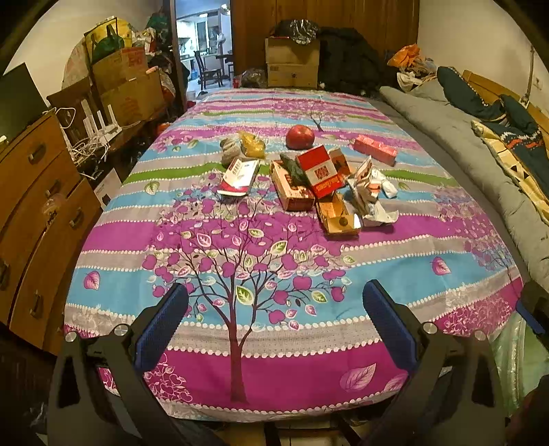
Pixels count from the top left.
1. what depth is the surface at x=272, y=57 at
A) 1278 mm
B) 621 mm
A
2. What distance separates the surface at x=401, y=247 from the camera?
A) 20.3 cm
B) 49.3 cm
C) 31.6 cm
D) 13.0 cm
C
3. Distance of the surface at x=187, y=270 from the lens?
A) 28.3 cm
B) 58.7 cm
A
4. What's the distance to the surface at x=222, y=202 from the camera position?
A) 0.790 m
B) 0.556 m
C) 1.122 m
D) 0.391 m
D
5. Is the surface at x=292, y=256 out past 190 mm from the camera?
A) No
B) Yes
B
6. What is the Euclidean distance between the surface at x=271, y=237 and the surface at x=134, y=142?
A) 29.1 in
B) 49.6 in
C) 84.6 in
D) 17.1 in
B
